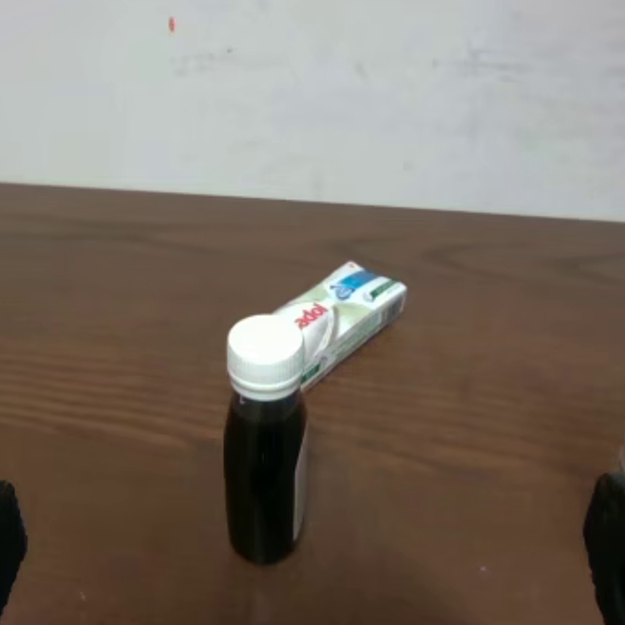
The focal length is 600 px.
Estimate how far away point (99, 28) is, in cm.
55.9
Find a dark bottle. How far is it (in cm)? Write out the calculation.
Pixel: (268, 411)
Endpoints: (224, 439), (305, 439)
Size in the image = 305 − 224 = 81 px
Real size ≈ 3.4 cm
Depth = focal length × real size ÷ size in the image = 600 × 3.4 ÷ 81 = 25.2 cm
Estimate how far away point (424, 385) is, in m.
0.378
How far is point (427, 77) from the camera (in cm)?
54.3
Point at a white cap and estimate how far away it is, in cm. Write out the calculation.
Pixel: (263, 334)
Endpoints: (265, 316), (265, 400)
Size in the image = 400 − 316 = 84 px
Real size ≈ 3.3 cm
Depth = focal length × real size ÷ size in the image = 600 × 3.3 ÷ 84 = 23.6 cm
